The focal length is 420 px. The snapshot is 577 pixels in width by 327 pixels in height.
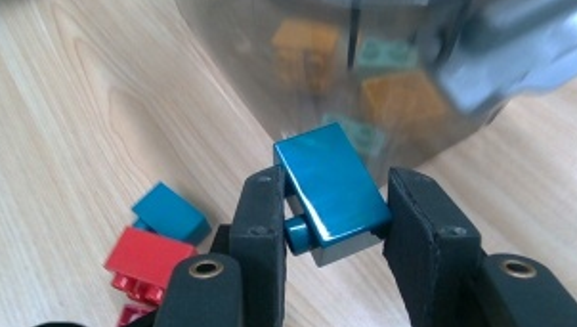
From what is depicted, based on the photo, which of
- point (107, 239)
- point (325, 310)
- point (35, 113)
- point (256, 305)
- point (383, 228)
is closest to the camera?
point (256, 305)

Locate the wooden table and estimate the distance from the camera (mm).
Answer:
(21,121), 249 mm

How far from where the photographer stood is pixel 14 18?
0.306 meters

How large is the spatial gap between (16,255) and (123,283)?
76 millimetres

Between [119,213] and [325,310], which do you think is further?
[119,213]

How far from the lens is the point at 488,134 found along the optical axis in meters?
0.225

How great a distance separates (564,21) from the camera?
0.122m

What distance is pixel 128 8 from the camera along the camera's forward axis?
30.4cm

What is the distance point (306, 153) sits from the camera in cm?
11.4

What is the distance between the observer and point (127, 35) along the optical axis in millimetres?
288

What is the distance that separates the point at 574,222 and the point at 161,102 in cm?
23.0

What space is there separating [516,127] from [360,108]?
0.508 feet

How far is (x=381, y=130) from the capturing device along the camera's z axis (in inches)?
5.95

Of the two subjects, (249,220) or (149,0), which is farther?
(149,0)

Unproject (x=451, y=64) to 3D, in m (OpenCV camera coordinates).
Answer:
(0.044, -0.027, 0.112)

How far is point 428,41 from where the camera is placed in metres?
0.100

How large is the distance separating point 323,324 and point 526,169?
0.132 metres

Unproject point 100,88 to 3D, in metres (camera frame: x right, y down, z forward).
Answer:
(-0.116, -0.046, 0.261)
